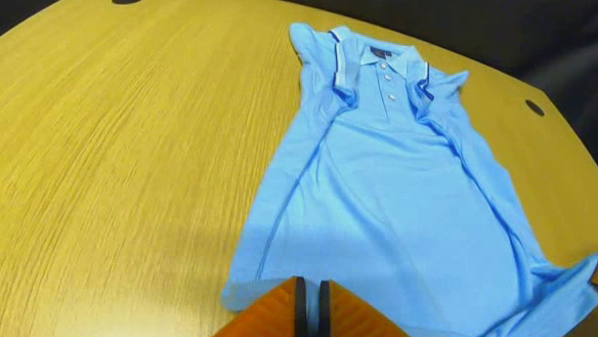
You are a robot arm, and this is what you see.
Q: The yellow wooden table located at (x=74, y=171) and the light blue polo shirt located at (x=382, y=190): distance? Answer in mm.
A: 268 millimetres
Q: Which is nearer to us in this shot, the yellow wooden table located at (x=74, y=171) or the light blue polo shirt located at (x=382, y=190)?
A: the yellow wooden table
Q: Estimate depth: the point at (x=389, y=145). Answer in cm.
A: 32.6 centimetres
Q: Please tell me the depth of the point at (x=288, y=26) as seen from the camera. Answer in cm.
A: 47.8 centimetres
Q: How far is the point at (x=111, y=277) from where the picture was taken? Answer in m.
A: 0.184 metres
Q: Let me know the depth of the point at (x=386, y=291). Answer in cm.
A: 21.9 centimetres
